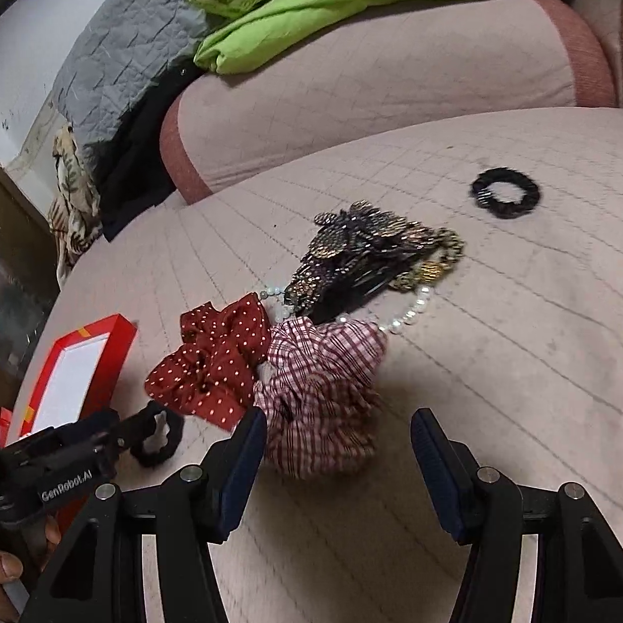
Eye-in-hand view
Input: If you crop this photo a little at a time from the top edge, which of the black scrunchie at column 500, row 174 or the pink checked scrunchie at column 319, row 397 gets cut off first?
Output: The black scrunchie
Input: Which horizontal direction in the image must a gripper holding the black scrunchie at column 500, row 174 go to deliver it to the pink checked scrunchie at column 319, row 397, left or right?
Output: Left
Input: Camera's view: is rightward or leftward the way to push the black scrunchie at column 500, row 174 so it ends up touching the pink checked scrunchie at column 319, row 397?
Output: Leftward
